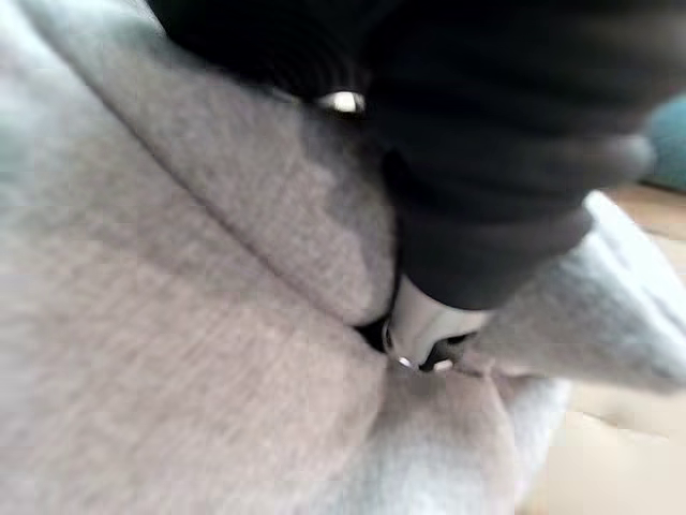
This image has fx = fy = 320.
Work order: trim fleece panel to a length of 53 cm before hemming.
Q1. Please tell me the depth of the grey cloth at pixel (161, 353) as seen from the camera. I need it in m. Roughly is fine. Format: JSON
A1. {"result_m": 0.06}

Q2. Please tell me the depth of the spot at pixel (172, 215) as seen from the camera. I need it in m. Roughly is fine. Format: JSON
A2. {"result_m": 0.06}

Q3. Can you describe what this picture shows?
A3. A blurry close-up shows a black ribbed sleeve with a shiny, pale tip pressed into folds of soft grey fabric, with a light brown surface at the right.

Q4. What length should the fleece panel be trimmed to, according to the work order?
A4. The work order says to trim it to 53 cm.

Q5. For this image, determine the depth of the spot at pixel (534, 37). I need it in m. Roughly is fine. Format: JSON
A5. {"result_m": 0.04}

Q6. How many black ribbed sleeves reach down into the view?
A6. Just one.

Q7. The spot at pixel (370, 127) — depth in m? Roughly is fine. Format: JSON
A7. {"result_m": 0.06}

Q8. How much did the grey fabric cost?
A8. I can't tell its price from the photo.

